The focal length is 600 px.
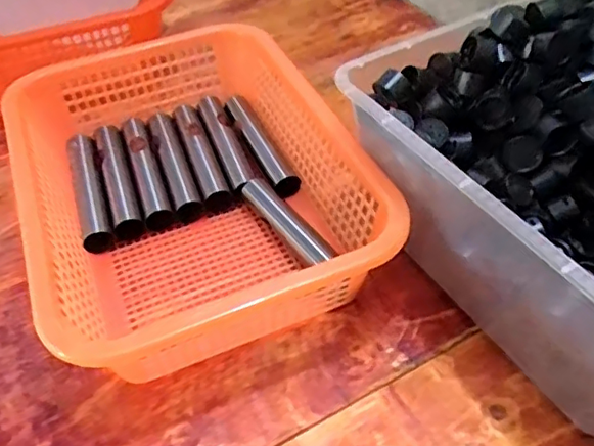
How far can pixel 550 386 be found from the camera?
15.18 inches

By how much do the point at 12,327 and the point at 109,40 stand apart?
1.009ft

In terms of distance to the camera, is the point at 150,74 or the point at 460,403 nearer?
the point at 460,403

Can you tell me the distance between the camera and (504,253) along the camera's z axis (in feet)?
1.248

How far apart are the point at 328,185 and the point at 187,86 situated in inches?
8.37

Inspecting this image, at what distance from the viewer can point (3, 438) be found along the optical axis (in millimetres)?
409

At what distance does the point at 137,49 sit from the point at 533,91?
35.9 centimetres

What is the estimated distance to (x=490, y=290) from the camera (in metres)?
0.402

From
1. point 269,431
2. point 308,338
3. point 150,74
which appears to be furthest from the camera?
point 150,74

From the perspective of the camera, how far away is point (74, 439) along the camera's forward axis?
1.331 feet

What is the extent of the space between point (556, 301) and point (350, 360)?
150 mm

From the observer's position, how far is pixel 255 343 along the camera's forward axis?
44.4cm

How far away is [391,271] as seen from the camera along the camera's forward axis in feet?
1.572

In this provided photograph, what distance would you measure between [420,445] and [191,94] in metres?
0.412

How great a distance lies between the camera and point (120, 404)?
1.380 ft

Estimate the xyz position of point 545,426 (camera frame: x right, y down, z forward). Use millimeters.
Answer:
(163, 133, 393)

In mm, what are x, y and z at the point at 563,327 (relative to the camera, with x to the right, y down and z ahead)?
(159, 63, 359)

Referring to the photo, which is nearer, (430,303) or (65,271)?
(65,271)

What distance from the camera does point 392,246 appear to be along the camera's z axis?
1.276 ft

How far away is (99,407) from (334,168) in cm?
25.1

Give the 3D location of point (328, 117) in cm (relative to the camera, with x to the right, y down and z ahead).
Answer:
(2.6, -8.5, 48.2)

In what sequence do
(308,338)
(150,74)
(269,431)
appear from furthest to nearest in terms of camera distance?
1. (150,74)
2. (308,338)
3. (269,431)

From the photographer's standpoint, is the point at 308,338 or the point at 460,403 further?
the point at 308,338
